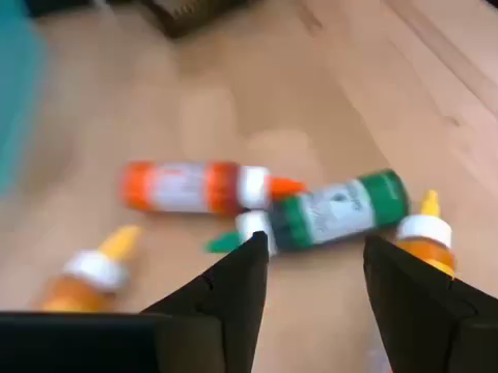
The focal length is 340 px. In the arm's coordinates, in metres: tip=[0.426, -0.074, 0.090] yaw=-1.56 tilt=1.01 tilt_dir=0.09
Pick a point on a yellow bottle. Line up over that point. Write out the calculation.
Yellow bottle: pixel (87, 285)
Going straight down, the gripper lands at: (322, 329)
Offset right in the picture ≈ -0.130 m
Offset up in the picture ≈ 0.019 m
Picture right, in the arm's axes = (cos(yaw), sin(yaw)) = (cos(-1.56), sin(-1.56)) = (0.011, -1.000)
Picture up, in the arm's axes = (-sin(yaw), cos(yaw)) = (1.000, 0.011)
Move = offset right × picture right + offset up × picture up = -0.130 × (0.011, -1.000) + 0.019 × (1.000, 0.011) = (0.018, 0.130) m
Goal = tip + move = (0.426, -0.074) + (0.018, 0.130) = (0.444, 0.056) m
Length of the move = √(0.018² + 0.130²) = 0.131 m
Lined up to begin with (within 0.02 m)? 0.131 ≥ 0.02, so no
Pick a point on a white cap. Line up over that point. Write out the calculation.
White cap: pixel (419, 226)
Going straight down, the gripper lands at: (322, 329)
Offset right in the picture ≈ 0.056 m
Offset up in the picture ≈ 0.044 m
Picture right, in the arm's axes = (cos(yaw), sin(yaw)) = (cos(-1.56), sin(-1.56)) = (0.011, -1.000)
Picture up, in the arm's axes = (-sin(yaw), cos(yaw)) = (1.000, 0.011)
Move = offset right × picture right + offset up × picture up = 0.056 × (0.011, -1.000) + 0.044 × (1.000, 0.011) = (0.045, -0.056) m
Goal = tip + move = (0.426, -0.074) + (0.045, -0.056) = (0.471, -0.130) m
Length of the move = √(0.045² + (-0.056)²) = 0.072 m
Lined up to begin with (within 0.02 m)? 0.072 ≥ 0.02, so no
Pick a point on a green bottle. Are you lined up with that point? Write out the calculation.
Green bottle: pixel (357, 206)
Going straight down, the gripper lands at: (322, 329)
Offset right in the picture ≈ 0.025 m
Offset up in the picture ≈ 0.060 m
Picture right, in the arm's axes = (cos(yaw), sin(yaw)) = (cos(-1.56), sin(-1.56)) = (0.011, -1.000)
Picture up, in the arm's axes = (-sin(yaw), cos(yaw)) = (1.000, 0.011)
Move = offset right × picture right + offset up × picture up = 0.025 × (0.011, -1.000) + 0.060 × (1.000, 0.011) = (0.060, -0.024) m
Goal = tip + move = (0.426, -0.074) + (0.060, -0.024) = (0.486, -0.098) m
Length of the move = √(0.060² + (-0.024)²) = 0.065 m
Lined up (within 0.02 m)? 0.065 ≥ 0.02, so no
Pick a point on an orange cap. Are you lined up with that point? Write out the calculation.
Orange cap: pixel (285, 187)
Going straight down, the gripper lands at: (322, 329)
Offset right in the picture ≈ -0.017 m
Offset up in the picture ≈ 0.082 m
Picture right, in the arm's axes = (cos(yaw), sin(yaw)) = (cos(-1.56), sin(-1.56)) = (0.011, -1.000)
Picture up, in the arm's axes = (-sin(yaw), cos(yaw)) = (1.000, 0.011)
Move = offset right × picture right + offset up × picture up = -0.017 × (0.011, -1.000) + 0.082 × (1.000, 0.011) = (0.082, 0.018) m
Goal = tip + move = (0.426, -0.074) + (0.082, 0.018) = (0.508, -0.056) m
Length of the move = √(0.082² + 0.018²) = 0.084 m
Lined up (within 0.02 m)? 0.084 ≥ 0.02, so no
